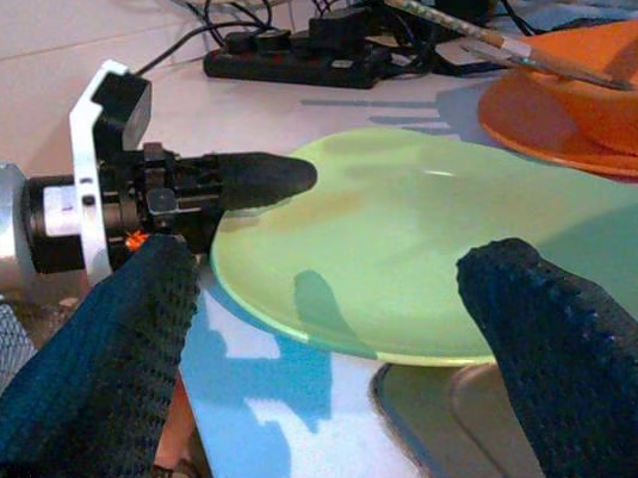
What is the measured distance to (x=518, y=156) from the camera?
0.987ft

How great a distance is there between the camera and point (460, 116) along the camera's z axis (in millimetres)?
409

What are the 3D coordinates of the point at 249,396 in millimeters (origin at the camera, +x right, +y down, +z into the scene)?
(-29, 66, 201)

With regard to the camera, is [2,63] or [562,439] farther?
[2,63]

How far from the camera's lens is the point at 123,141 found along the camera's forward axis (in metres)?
0.24

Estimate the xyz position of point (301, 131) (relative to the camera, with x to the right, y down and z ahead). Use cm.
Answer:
(-1.7, -9.8, 43.0)

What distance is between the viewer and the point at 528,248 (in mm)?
92

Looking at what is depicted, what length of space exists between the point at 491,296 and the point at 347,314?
0.426 feet

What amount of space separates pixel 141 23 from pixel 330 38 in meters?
0.32

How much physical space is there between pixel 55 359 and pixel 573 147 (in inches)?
13.19

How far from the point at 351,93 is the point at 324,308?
0.34 m

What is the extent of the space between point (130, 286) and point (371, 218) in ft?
0.69

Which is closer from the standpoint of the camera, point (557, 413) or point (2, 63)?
point (557, 413)

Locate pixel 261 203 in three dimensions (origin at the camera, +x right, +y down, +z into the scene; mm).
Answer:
(-29, -18, 234)

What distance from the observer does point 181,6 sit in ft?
2.19

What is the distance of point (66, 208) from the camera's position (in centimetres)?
21.1

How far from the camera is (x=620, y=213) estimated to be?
0.782 feet

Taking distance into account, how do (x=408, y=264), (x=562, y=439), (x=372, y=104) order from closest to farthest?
(x=562, y=439) → (x=408, y=264) → (x=372, y=104)

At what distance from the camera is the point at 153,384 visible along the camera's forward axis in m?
0.08

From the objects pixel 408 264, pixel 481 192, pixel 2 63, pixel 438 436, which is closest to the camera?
pixel 438 436

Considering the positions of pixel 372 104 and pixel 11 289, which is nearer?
pixel 11 289

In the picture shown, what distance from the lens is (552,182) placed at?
274 mm

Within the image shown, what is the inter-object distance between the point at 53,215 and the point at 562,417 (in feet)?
0.69
